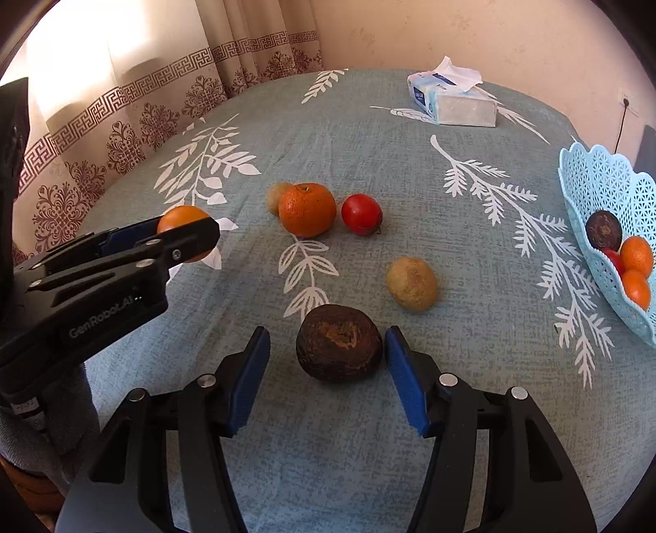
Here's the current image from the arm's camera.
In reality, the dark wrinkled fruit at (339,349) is 1.6 in wide.
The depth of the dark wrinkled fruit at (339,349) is 4.2 in.
